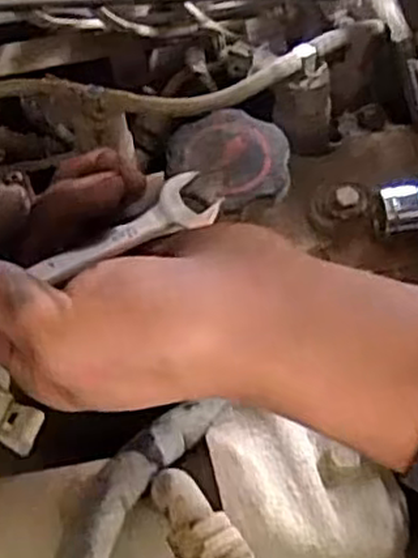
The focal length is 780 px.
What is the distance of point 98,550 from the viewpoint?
28.8 cm

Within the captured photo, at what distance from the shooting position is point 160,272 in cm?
23.6

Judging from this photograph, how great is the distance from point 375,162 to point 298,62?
6.2cm

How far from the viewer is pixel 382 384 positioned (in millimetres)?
229

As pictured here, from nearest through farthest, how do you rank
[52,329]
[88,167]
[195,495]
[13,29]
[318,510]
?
[52,329] → [88,167] → [195,495] → [318,510] → [13,29]

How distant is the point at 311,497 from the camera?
0.328 m

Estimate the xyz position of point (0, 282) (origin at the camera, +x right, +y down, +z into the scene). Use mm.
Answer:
(-67, 1, 246)

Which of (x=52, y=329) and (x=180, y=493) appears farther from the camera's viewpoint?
(x=180, y=493)

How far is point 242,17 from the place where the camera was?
44.7 cm

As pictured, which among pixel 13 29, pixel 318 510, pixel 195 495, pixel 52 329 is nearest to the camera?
pixel 52 329

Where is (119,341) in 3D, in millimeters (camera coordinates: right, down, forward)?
(-27, 19, 229)

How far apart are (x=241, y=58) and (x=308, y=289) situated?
210mm

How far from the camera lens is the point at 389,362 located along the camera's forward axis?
0.757 feet

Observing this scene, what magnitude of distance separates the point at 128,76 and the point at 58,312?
0.899ft

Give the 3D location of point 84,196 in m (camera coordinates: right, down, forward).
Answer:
(-0.043, -0.028, 0.261)

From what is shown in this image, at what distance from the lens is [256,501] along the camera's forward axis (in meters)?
0.316

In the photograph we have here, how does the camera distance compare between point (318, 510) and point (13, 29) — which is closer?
point (318, 510)

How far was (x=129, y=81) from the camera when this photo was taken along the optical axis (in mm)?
476

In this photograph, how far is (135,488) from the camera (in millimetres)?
308

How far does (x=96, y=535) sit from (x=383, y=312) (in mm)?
138

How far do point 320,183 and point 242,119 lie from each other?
0.050 m
